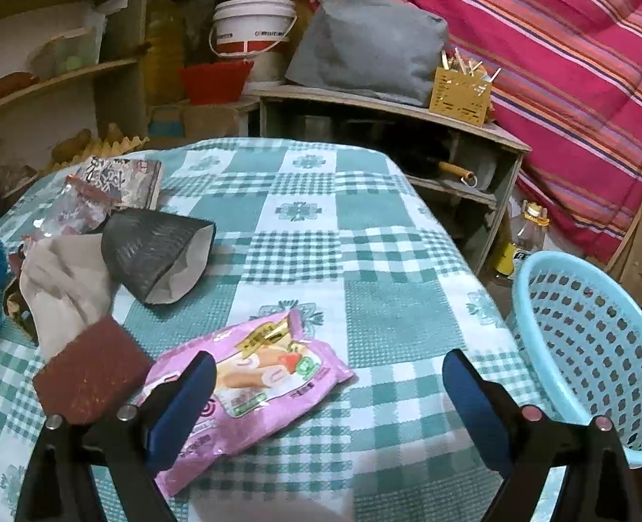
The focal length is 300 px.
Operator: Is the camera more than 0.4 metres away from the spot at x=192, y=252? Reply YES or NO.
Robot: NO
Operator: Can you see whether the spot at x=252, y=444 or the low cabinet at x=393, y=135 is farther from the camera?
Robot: It's the low cabinet at x=393, y=135.
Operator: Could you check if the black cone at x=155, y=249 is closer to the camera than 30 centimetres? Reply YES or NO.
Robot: YES
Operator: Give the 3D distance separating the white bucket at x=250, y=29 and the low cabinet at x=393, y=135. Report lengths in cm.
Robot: Approximately 62.6 centimetres.
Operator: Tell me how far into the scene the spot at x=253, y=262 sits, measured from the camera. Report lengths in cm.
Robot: The depth is 23.8 centimetres.
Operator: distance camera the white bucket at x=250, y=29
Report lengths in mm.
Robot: Its depth is about 731 millimetres.
